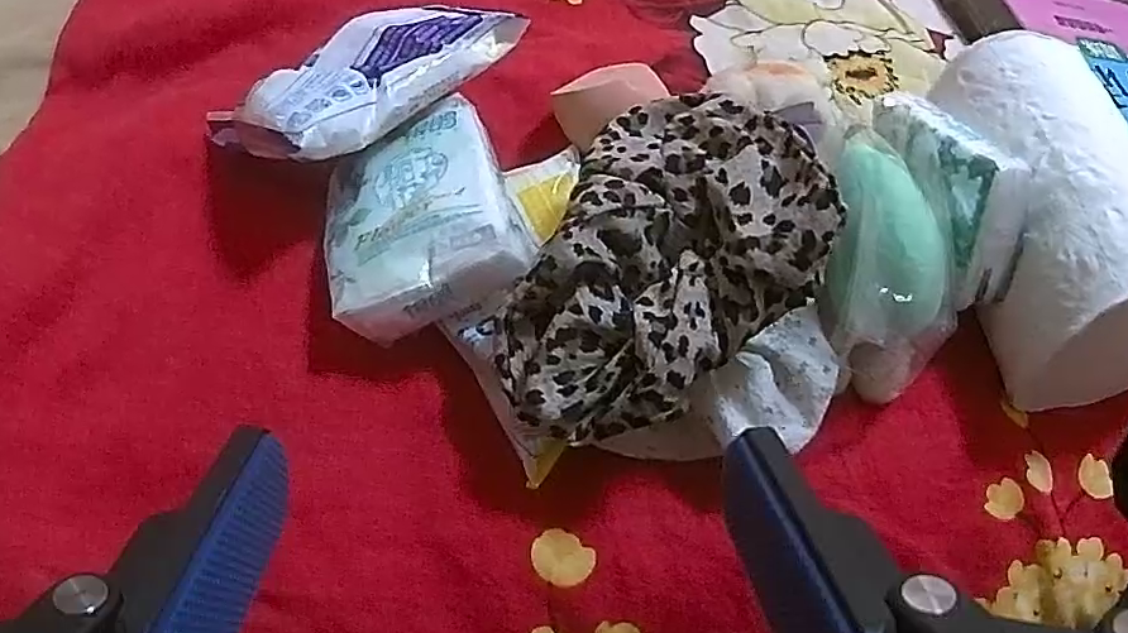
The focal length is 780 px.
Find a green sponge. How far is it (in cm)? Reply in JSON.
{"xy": [884, 231], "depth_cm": 20.5}
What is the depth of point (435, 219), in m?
0.223
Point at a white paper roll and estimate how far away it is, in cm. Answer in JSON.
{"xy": [1067, 219], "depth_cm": 20.7}
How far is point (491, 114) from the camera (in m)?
0.298
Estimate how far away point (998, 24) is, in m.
0.338
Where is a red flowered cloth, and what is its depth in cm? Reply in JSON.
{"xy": [119, 307], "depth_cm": 23.0}
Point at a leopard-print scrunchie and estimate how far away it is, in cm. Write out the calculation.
Pixel: (663, 269)
Opposite edges: (562, 217), (760, 332)
Apparent span = √((760 - 562)² + (332 - 217)²) = 229 px
Actual span ≈ 6.0 cm
Depth = focal length × actual span / apparent span = 780 × 6.0 / 229 = 20.4 cm
